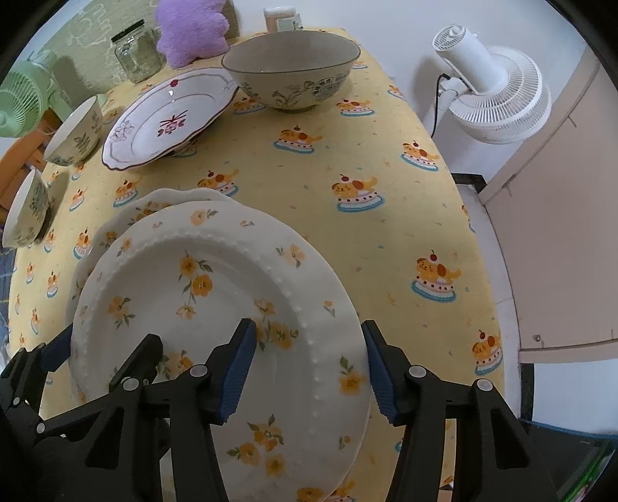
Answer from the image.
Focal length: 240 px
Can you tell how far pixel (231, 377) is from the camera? 7.8 cm.
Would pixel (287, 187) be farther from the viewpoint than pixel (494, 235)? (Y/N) N.
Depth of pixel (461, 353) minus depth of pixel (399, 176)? -4.3 cm.
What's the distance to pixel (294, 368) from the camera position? 10.7 cm.
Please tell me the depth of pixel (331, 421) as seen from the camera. 8.8 cm.
